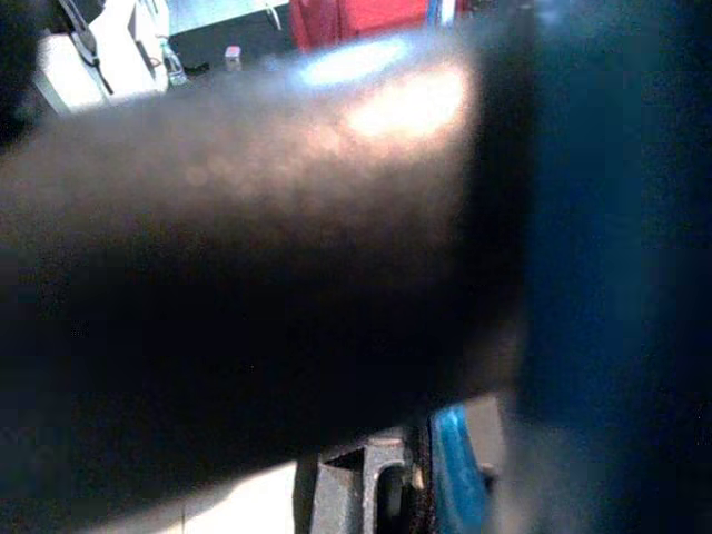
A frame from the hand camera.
Along the viewing direction, how far away is pixel column 275, row 392 (inches)?
Answer: 2.1
Judge whether pixel column 520, row 508 lies more than 1.1 inches away from the camera.
Answer: yes
Report the depth value at pixel column 653, row 497. Give it in inches.
Answer: 1.9
Under 4 inches from the camera, pixel column 401, row 144?
Answer: yes
Say the depth of pixel column 583, row 457. Give it in inches.
Answer: 2.0
Given 1.6 inches, is pixel column 94, row 493 nearer the camera than that?
Answer: no
Please tell me the depth of pixel column 187, row 332 as seen from the camera. Give it in inches.
Answer: 1.9
Kindly provide the distance between pixel column 187, row 332 and pixel column 401, row 144. Give it in inches.
Answer: 1.2
